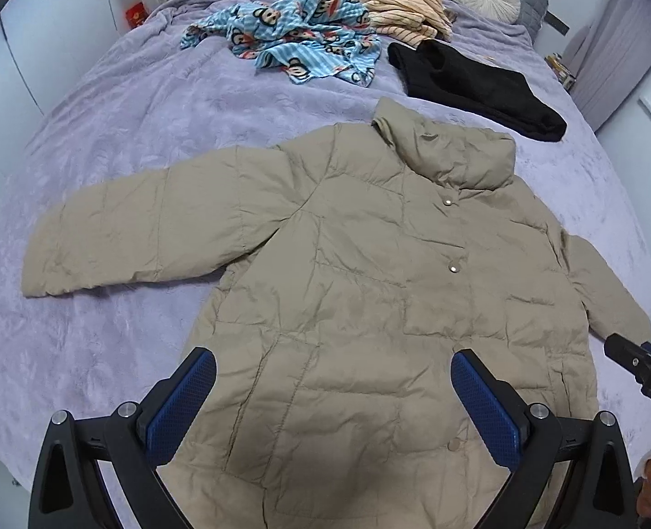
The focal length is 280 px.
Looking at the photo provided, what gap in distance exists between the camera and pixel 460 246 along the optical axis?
1.091 ft

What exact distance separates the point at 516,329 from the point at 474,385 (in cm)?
27.4

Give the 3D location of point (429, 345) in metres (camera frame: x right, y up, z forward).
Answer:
(0.106, -0.083, 0.267)

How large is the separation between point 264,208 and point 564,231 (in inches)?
18.95

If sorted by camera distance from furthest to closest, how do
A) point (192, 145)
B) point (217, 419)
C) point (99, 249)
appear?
point (192, 145) > point (99, 249) > point (217, 419)

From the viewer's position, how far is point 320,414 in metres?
0.225

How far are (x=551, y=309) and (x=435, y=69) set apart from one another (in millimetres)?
529

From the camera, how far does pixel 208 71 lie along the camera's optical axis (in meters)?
0.450

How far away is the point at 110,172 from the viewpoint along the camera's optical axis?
1.076ft

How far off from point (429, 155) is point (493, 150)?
0.116 m

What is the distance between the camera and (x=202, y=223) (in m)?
0.286

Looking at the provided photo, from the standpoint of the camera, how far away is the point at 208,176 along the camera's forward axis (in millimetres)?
312

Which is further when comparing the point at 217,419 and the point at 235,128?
the point at 235,128

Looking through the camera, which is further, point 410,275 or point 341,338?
point 410,275

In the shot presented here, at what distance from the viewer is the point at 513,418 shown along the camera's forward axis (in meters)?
0.060

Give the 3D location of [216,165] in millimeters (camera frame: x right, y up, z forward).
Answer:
(-137, 124, 319)

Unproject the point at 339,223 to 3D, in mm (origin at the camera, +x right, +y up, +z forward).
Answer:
(16, 46, 313)

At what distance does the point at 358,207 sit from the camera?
327 mm

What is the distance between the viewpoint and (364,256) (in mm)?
304

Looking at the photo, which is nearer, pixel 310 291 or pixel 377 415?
pixel 377 415

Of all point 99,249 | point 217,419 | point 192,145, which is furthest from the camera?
point 192,145

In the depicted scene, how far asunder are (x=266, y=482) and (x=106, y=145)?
1.722 ft

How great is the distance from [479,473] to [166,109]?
27.98 inches
